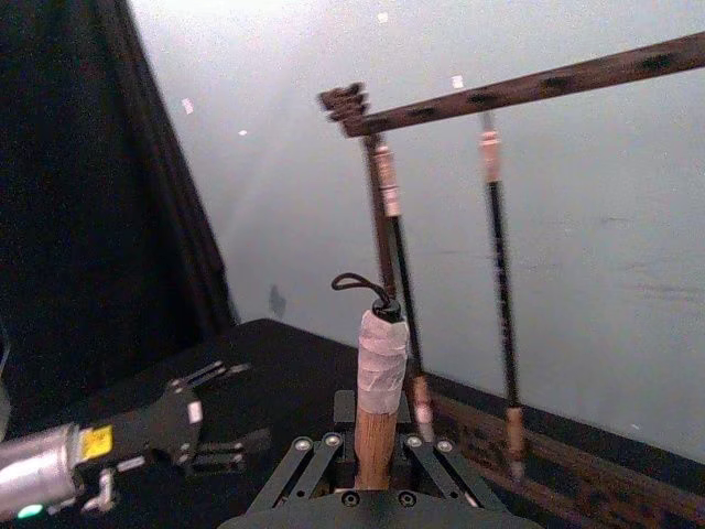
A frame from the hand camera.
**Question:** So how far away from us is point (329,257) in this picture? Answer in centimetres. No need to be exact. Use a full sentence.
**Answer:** In camera coordinates, point (329,257) has a depth of 68 cm.

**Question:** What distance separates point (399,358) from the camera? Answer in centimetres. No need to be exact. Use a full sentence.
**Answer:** Looking through the camera, point (399,358) is about 12 cm away.

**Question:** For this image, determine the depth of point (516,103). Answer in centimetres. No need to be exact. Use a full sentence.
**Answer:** The depth of point (516,103) is 24 cm.

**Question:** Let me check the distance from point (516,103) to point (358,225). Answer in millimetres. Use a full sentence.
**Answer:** Point (516,103) and point (358,225) are 380 mm apart.

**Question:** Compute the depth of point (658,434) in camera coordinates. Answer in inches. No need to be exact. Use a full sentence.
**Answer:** Along the camera's viewing axis, point (658,434) is 16 in out.

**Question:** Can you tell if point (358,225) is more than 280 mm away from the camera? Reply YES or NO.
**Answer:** YES.

